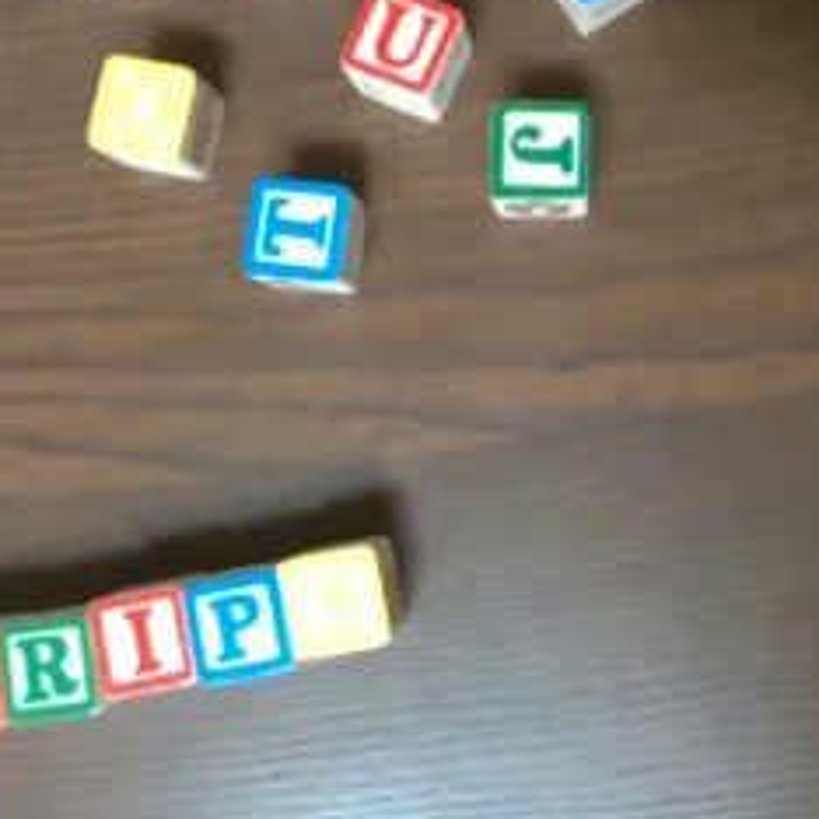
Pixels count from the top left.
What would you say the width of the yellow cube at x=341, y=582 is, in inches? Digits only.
1.4
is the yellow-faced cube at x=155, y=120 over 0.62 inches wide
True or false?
True
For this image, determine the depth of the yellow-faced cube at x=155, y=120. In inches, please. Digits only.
14.0
